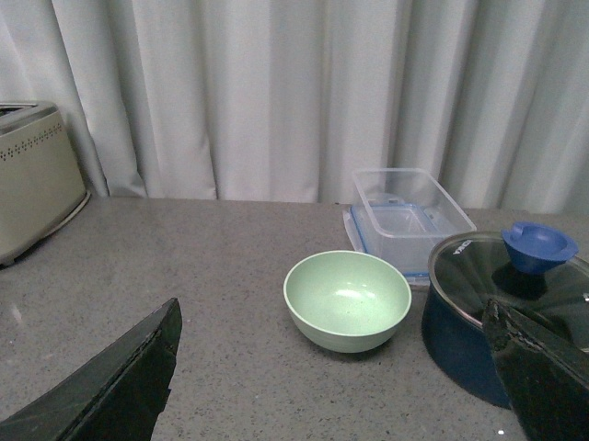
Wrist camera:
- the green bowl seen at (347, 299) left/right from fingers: right by 0.06 metres
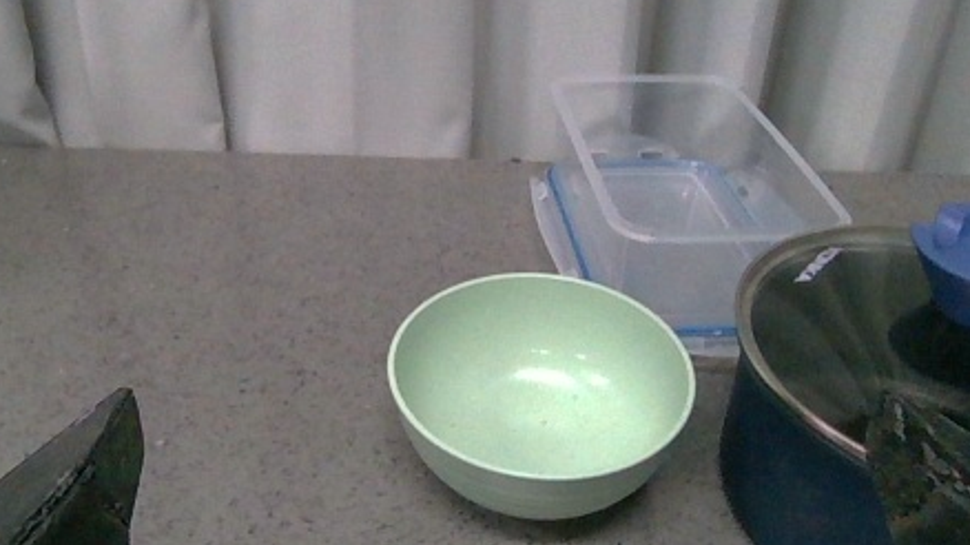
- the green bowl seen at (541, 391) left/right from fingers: right by 0.06 metres
